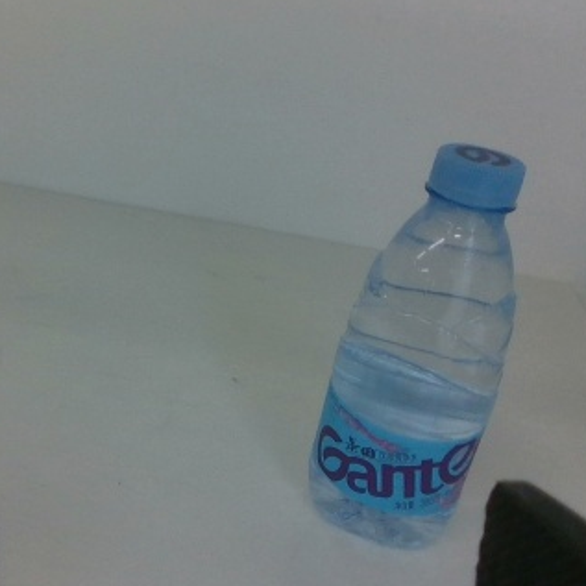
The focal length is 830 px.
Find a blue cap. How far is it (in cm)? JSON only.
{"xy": [479, 174], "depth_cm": 28.9}
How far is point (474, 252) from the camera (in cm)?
30.1
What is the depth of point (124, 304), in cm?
51.2
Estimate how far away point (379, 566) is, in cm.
34.6
